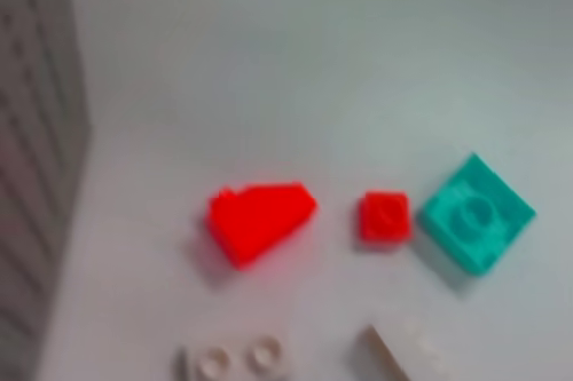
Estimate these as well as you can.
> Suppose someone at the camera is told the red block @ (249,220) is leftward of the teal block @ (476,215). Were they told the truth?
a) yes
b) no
a
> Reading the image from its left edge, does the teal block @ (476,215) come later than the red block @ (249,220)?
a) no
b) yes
b
